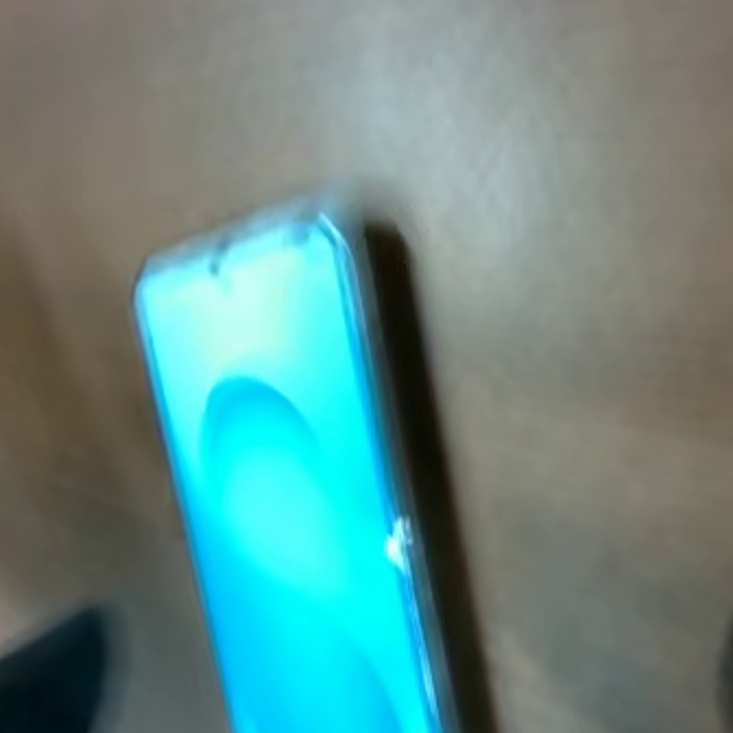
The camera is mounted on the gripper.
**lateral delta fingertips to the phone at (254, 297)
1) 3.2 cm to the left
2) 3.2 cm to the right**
1) 3.2 cm to the left

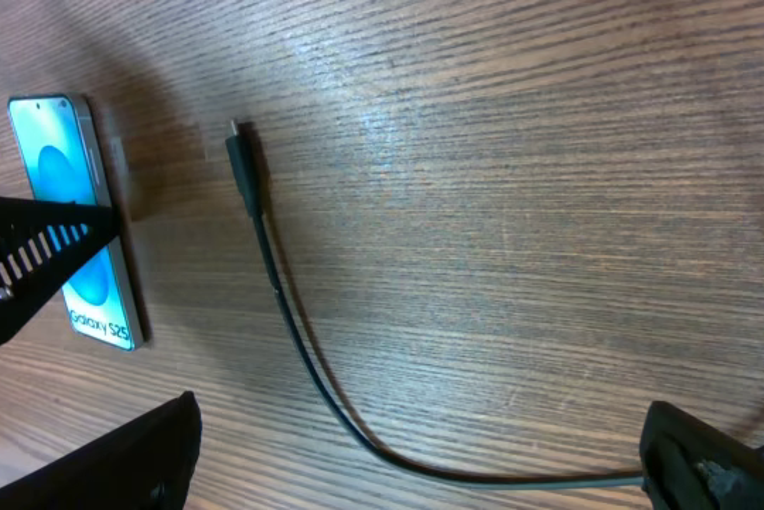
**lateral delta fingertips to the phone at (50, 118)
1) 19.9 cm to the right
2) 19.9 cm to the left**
2) 19.9 cm to the left

